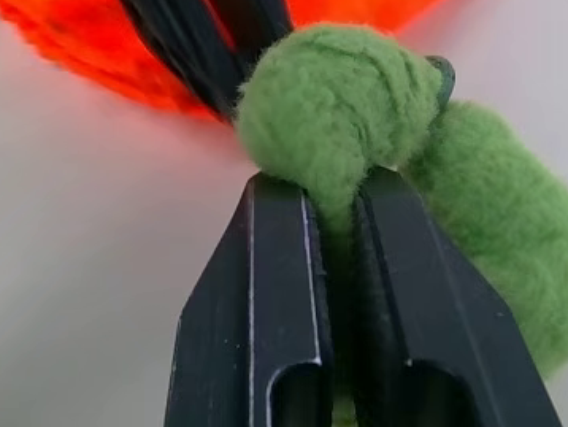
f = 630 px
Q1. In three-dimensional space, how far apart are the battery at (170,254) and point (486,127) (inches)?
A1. Not found

